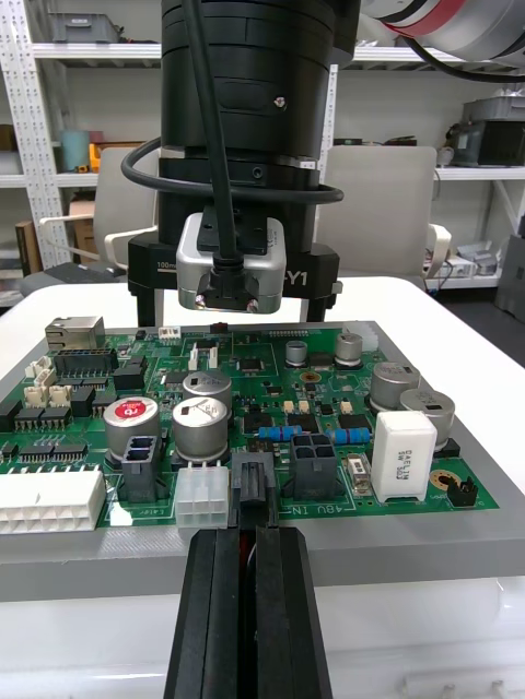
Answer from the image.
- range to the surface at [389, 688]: 0.13 m
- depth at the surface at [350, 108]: 2.60 m
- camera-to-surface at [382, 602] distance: 0.13 m
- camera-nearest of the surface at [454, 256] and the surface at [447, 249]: the surface at [447, 249]
